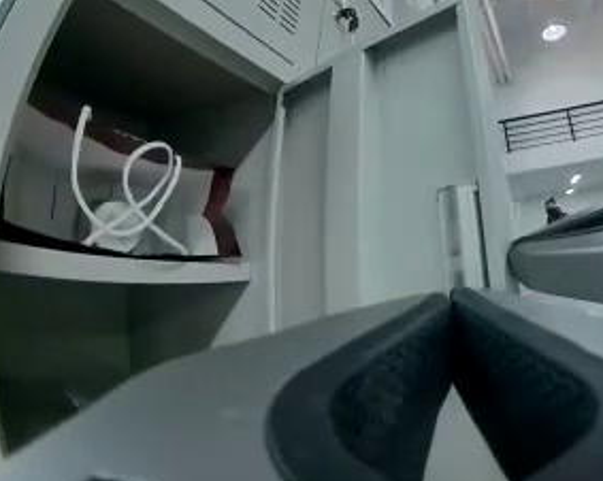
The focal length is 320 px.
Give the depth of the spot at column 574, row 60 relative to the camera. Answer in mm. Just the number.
3977
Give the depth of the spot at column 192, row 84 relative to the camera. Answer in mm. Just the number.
364
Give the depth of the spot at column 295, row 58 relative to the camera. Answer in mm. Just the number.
378
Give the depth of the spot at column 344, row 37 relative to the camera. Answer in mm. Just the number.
458
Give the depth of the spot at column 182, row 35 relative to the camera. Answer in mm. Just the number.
280
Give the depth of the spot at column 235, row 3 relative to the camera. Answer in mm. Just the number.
301
